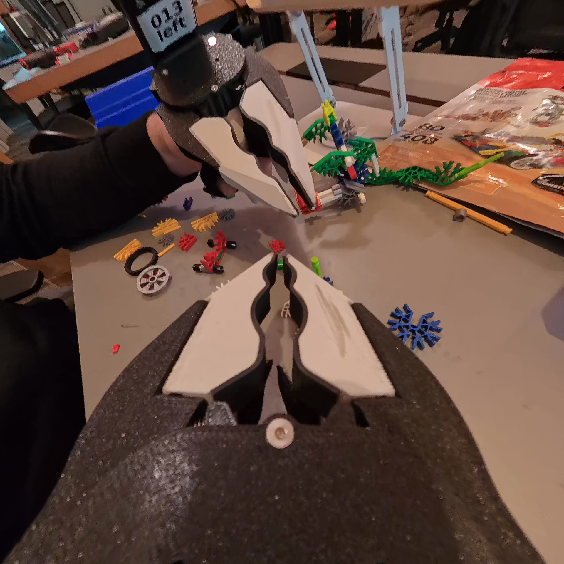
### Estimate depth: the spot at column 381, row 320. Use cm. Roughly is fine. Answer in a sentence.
The camera is separated from the spot at column 381, row 320 by 20 cm.

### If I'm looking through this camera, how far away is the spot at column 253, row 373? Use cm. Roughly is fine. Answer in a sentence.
The spot at column 253, row 373 lies at roughly 7 cm from the camera.

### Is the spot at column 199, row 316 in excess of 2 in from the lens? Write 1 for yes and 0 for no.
1

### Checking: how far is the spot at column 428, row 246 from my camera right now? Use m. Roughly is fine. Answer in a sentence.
Measured from the camera, the spot at column 428, row 246 is 0.23 m away.

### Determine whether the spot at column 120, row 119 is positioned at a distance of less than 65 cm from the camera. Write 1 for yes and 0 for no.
1

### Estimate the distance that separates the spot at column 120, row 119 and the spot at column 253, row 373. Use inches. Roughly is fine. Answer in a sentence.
The distance separating the spot at column 120, row 119 and the spot at column 253, row 373 is roughly 19 in.

